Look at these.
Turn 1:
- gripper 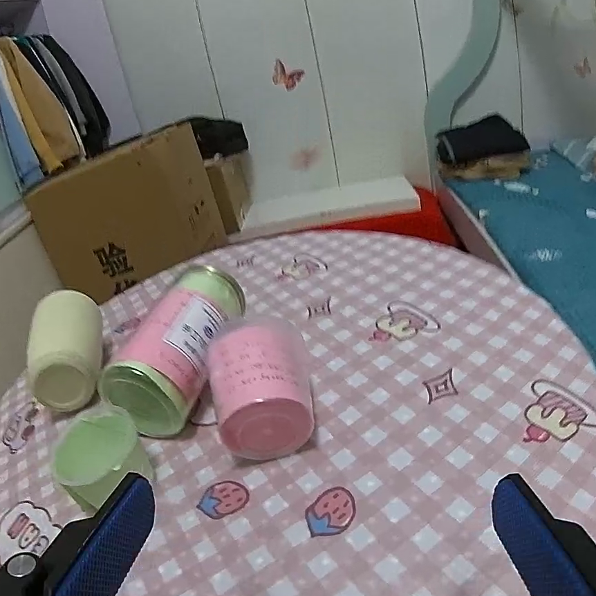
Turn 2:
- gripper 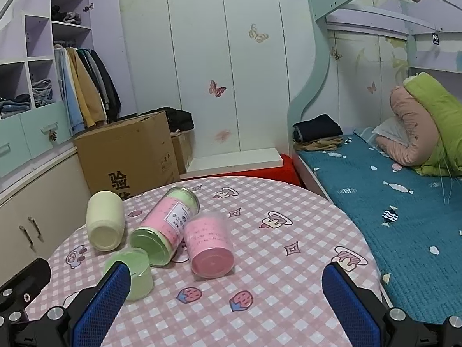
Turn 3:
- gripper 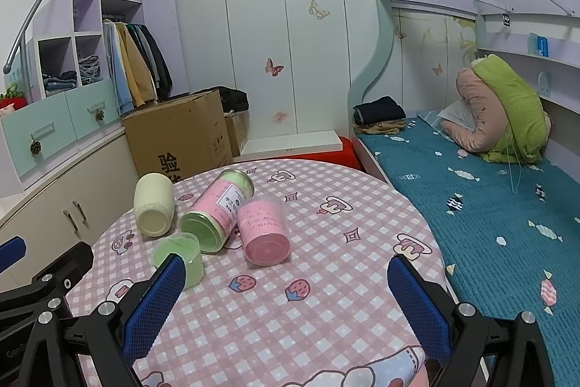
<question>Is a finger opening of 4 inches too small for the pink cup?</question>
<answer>no</answer>
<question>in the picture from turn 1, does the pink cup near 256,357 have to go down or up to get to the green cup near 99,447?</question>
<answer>down</answer>
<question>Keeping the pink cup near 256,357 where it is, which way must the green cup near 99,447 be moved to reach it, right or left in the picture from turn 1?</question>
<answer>right</answer>
